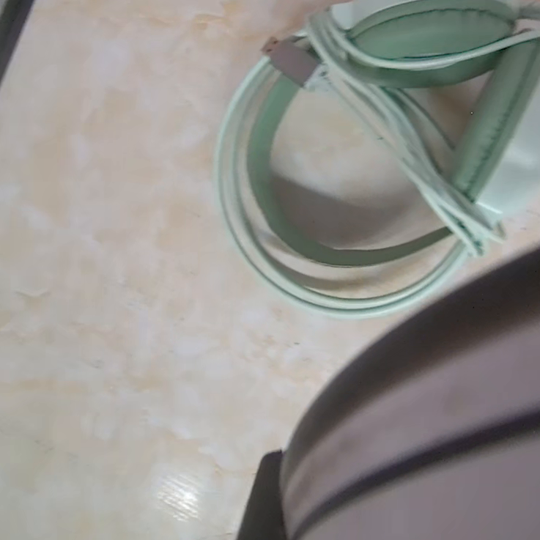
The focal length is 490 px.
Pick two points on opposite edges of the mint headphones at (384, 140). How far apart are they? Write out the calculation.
Physical span ~ 22.3 cm
Endpoints: (260, 275), (513, 1)
Apparent span = sqrt((513 - 260)**2 + (275 - 1)**2) = 373 px
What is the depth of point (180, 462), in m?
0.344
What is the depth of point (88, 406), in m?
0.351
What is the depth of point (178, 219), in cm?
35.6
